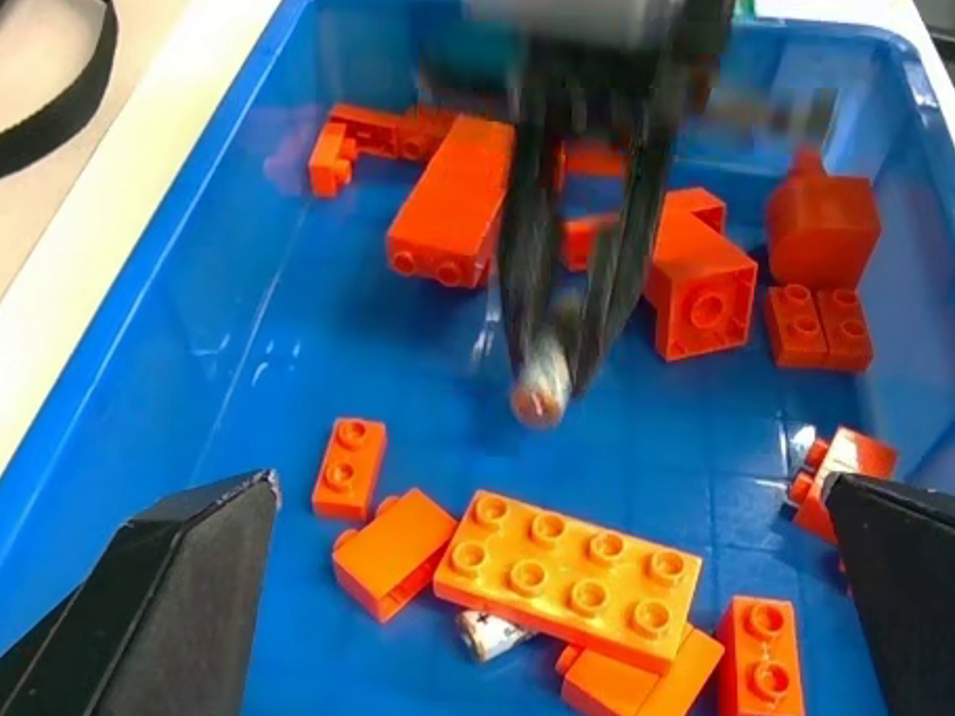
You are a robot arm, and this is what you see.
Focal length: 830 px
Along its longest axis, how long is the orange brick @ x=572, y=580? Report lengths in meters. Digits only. 0.06
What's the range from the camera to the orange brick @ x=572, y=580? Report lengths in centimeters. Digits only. 19
